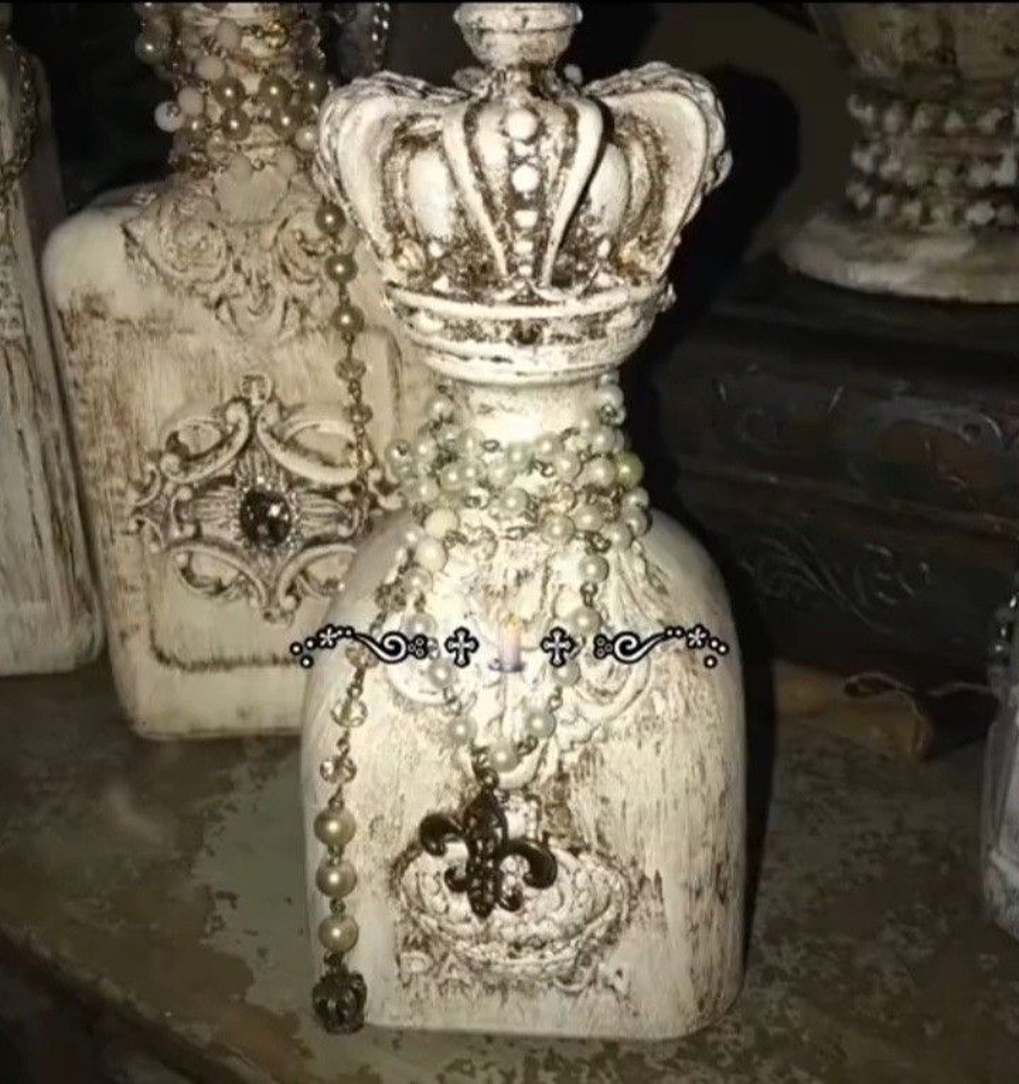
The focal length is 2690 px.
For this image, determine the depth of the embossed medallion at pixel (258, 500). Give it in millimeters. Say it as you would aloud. seven hundred twenty-seven millimetres
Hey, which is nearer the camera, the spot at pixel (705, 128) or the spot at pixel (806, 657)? the spot at pixel (705, 128)
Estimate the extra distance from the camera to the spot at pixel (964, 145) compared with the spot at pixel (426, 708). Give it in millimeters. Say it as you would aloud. one hundred sixty-one millimetres
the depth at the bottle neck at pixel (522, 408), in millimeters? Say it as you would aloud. six hundred millimetres
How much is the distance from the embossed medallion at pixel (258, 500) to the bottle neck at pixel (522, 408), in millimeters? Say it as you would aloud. one hundred forty-six millimetres
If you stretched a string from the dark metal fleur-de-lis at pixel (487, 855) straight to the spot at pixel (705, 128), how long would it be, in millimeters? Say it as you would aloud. one hundred seventy-one millimetres
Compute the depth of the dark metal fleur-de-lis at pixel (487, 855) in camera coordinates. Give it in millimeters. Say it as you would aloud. six hundred fifteen millimetres
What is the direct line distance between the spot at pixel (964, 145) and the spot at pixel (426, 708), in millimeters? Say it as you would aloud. two hundred sixty-seven millimetres
